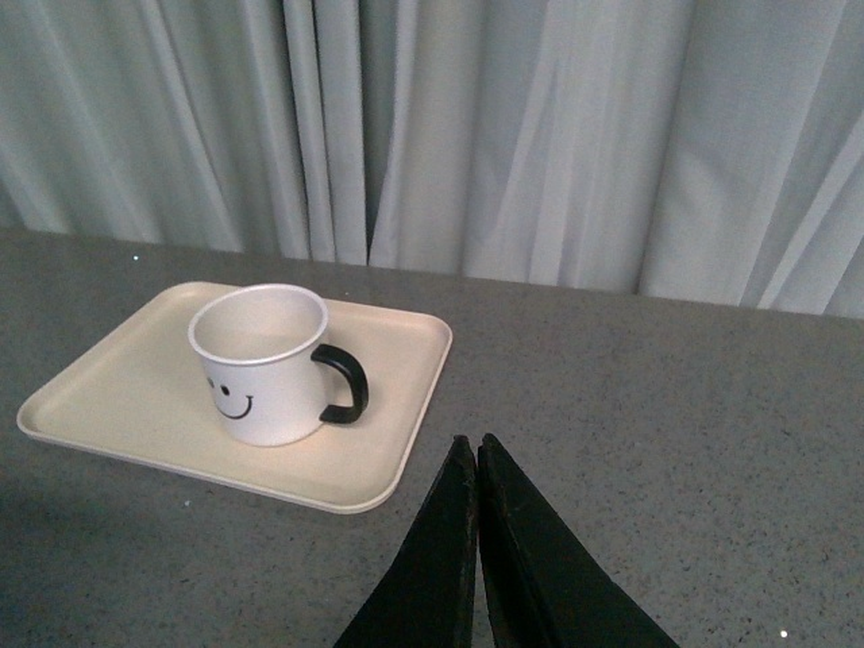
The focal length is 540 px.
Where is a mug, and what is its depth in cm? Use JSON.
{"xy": [257, 338], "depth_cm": 40.4}
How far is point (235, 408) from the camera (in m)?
0.355
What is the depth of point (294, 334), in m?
0.402
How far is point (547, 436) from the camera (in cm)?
39.6
